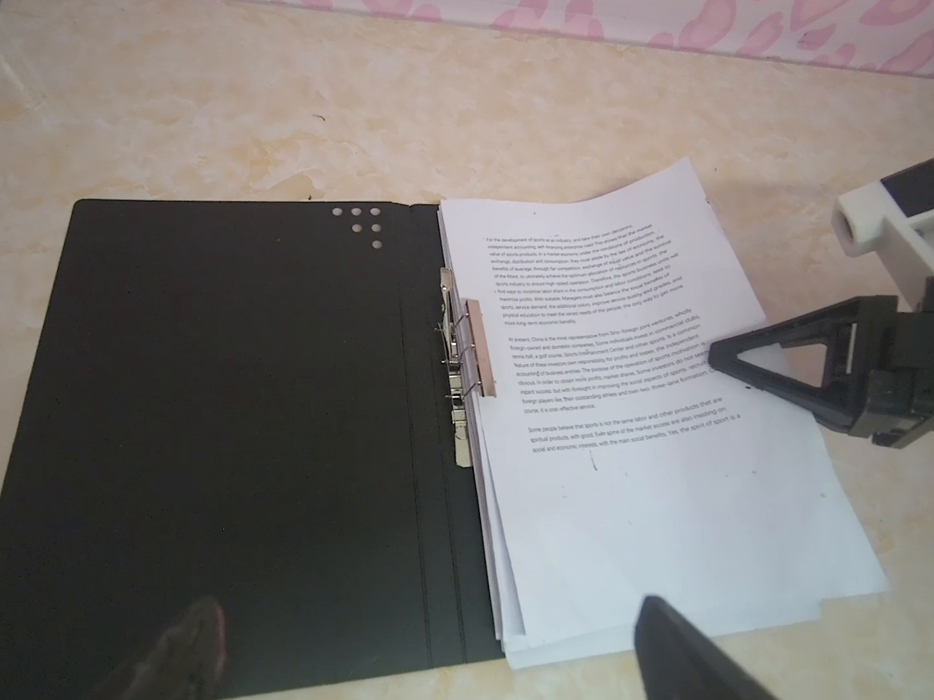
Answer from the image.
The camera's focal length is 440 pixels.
Laterally, the paper at (658, 482) lies away from the gripper tips by 16.1 cm to the right.
The paper at (658, 482) lies ahead of the gripper tips, along the gripper axis, by 17.0 cm.
